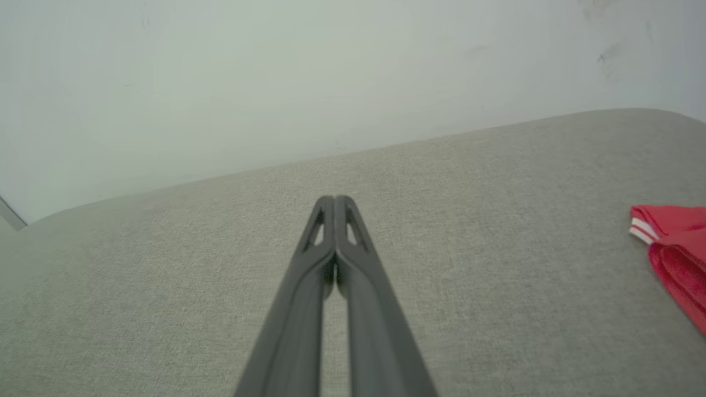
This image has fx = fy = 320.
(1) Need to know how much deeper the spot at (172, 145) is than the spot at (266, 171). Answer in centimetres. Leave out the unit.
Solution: 18.1
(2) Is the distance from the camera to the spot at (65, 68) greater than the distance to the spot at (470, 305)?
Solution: Yes
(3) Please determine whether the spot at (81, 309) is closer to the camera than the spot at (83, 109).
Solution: Yes
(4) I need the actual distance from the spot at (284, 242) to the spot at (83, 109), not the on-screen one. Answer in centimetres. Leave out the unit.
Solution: 63.4
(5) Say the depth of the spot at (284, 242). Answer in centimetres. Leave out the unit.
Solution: 30.0
